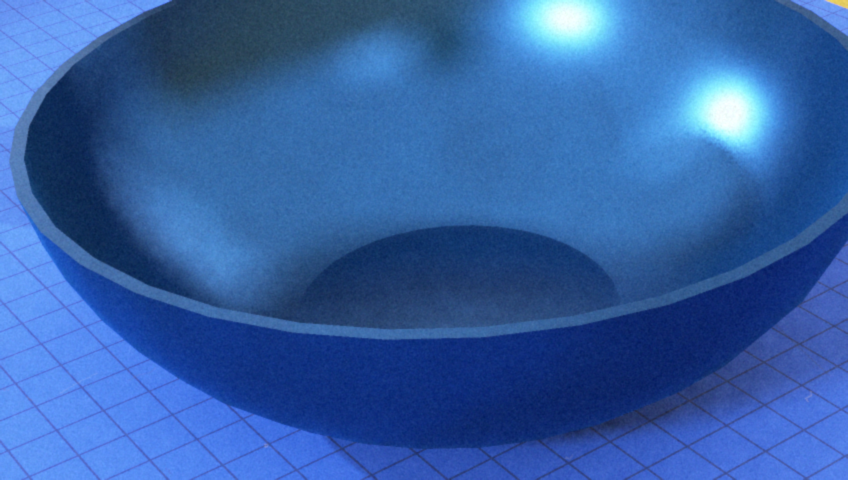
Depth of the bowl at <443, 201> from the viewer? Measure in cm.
41.1 centimetres

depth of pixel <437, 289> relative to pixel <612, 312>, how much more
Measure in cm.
10.9 centimetres

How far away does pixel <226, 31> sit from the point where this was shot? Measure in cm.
40.7 centimetres

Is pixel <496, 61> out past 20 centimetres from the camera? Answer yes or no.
Yes

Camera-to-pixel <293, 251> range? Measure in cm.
39.3 centimetres

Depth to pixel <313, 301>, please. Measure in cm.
37.6 centimetres

